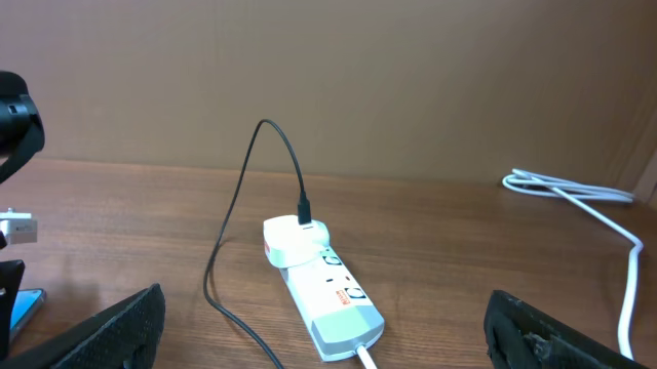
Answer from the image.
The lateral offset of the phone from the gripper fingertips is 11.3 in left.
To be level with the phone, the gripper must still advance 6.8 in.
